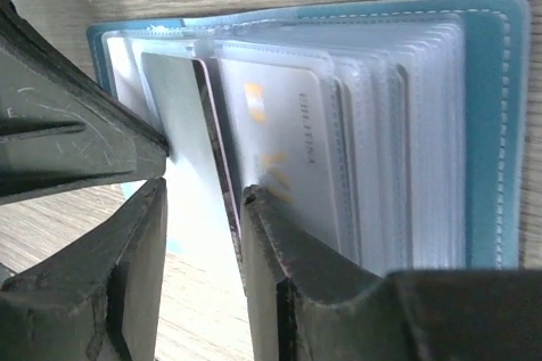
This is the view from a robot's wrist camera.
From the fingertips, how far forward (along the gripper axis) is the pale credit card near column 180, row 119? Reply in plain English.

0.030 m from the fingertips.

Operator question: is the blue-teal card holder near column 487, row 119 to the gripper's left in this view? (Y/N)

N

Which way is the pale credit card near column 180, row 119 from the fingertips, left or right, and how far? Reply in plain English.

0.008 m left or so.

